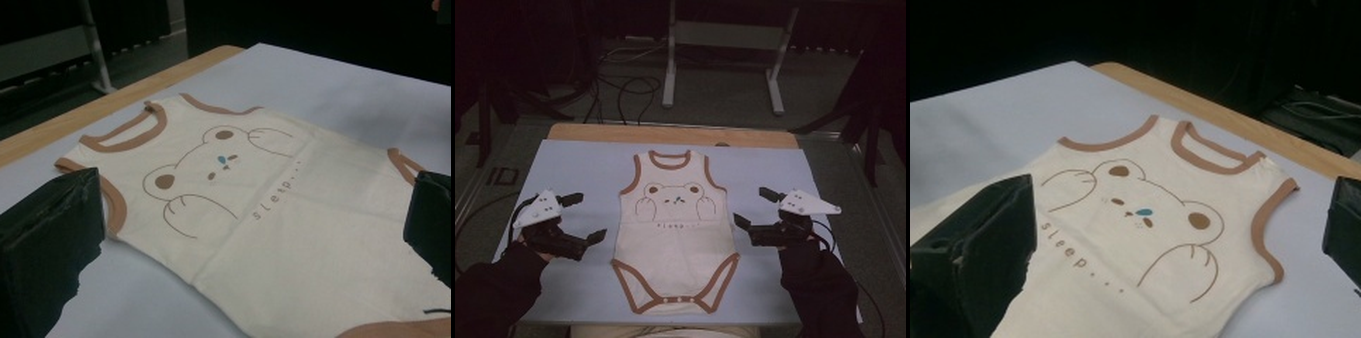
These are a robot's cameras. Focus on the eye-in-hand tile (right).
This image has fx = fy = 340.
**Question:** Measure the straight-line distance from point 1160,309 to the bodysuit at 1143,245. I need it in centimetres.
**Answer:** Around 6.2 cm, point to point.

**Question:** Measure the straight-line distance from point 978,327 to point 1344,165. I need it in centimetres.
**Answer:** Around 48.8 cm, point to point.

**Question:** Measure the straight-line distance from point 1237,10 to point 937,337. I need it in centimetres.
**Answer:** Around 162.7 cm, point to point.

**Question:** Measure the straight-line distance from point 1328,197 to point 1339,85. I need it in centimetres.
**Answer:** Around 194.6 cm, point to point.

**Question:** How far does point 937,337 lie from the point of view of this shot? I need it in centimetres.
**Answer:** Point 937,337 sits about 6.4 cm away.

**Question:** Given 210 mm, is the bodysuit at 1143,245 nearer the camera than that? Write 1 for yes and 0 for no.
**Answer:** 0

